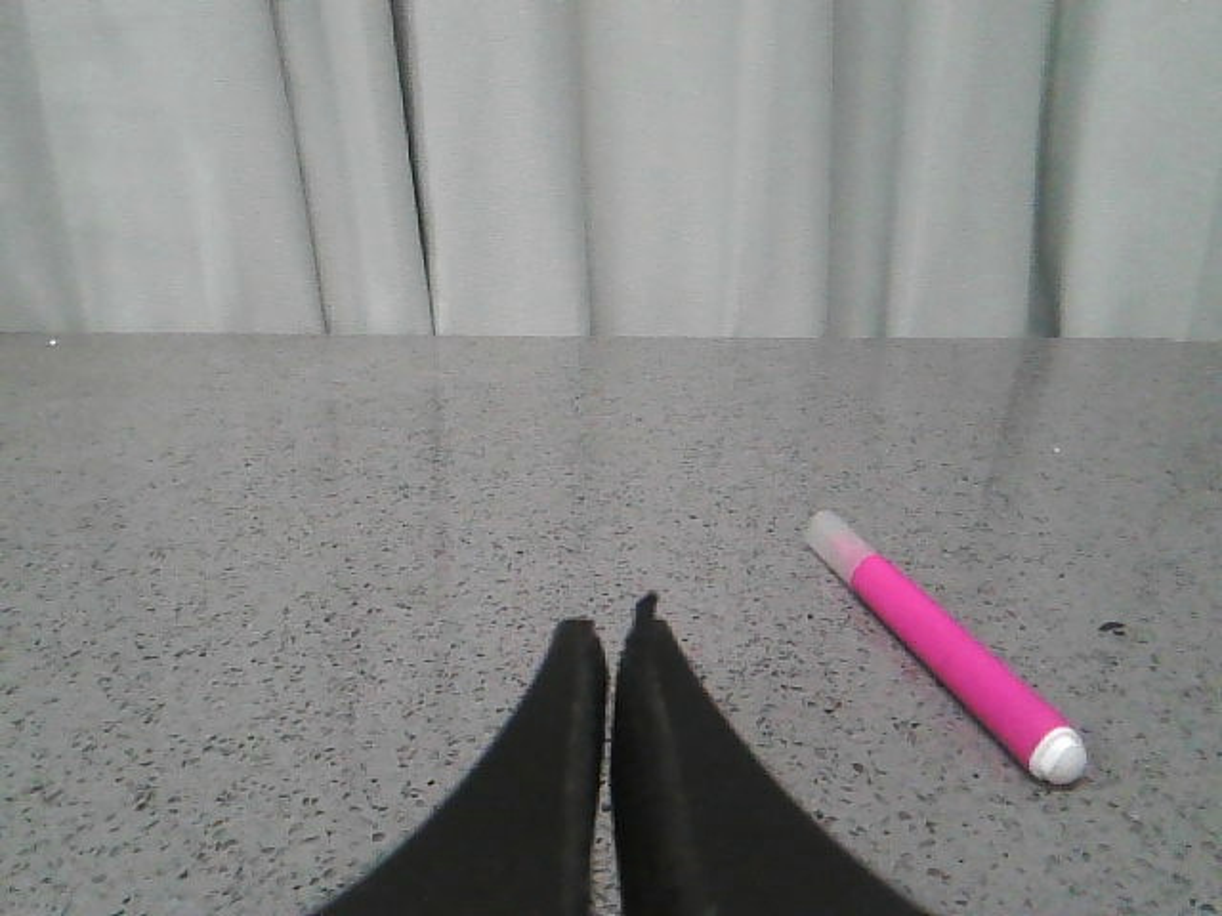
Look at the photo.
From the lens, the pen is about 24 centimetres away.
